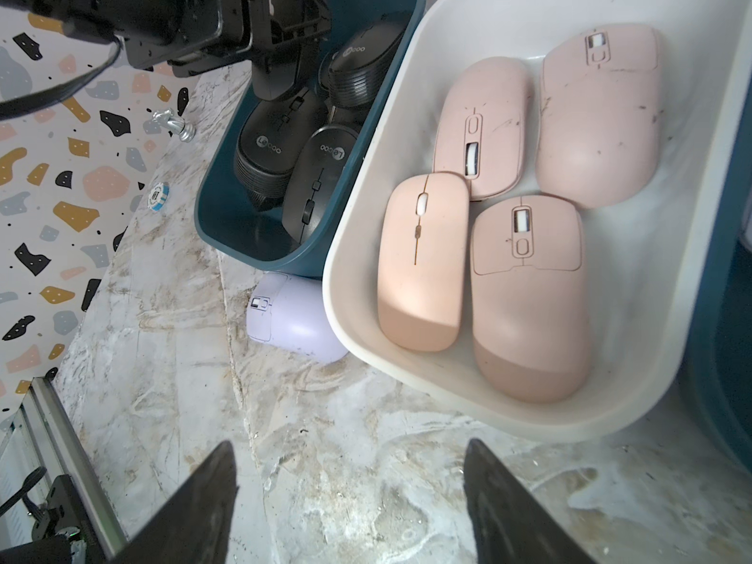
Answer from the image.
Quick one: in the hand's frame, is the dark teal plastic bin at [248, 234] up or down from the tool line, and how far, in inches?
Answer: Go 0.9 inches down.
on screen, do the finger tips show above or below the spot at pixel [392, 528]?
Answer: In the picture, the finger tips are above the spot at pixel [392, 528].
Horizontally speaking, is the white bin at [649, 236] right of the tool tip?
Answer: Yes
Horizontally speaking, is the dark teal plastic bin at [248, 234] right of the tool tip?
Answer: No
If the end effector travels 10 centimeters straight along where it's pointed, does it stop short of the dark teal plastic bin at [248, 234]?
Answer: Yes
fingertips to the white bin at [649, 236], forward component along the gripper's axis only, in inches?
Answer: Roughly 3.9 inches.
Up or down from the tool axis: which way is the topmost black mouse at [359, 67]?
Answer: Go up.
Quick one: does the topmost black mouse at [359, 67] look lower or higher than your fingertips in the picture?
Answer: The topmost black mouse at [359, 67] is higher in the picture.
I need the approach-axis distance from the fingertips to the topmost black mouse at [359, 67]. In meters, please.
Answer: The topmost black mouse at [359, 67]: 0.216 meters.
